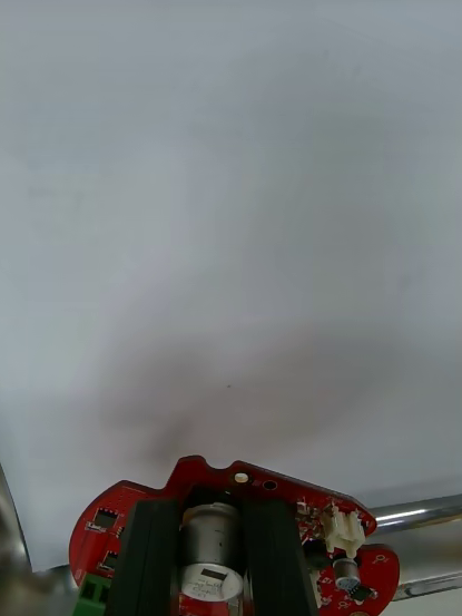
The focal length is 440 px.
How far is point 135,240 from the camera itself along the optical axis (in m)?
0.121

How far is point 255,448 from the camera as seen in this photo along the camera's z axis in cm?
16.7

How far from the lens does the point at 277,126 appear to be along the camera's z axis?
0.114 meters

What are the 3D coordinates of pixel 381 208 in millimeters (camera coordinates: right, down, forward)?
(44, -29, 131)

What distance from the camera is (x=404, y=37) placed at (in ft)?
0.362

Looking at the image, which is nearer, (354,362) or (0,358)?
(0,358)

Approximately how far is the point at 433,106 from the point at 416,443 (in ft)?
0.427

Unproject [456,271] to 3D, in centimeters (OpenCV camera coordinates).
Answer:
(7.5, -1.2, 14.7)

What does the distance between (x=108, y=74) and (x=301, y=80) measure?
4.7cm

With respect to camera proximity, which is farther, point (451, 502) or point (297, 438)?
point (451, 502)

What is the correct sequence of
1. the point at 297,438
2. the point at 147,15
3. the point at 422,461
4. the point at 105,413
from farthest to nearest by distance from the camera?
the point at 422,461 > the point at 297,438 > the point at 105,413 > the point at 147,15

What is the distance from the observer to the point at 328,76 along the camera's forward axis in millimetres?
111

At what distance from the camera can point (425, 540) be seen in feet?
0.634

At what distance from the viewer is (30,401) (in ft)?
0.454

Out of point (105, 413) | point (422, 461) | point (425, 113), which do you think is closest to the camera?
point (425, 113)

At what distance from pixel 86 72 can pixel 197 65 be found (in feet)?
0.086

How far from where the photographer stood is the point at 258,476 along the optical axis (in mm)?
110

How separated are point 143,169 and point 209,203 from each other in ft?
0.065

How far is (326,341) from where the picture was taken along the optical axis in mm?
150

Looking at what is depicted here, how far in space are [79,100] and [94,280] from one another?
47mm

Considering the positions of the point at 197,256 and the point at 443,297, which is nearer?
the point at 197,256

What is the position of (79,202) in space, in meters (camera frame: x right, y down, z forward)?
(-0.040, -0.028, 0.113)

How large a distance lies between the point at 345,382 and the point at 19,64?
137 millimetres
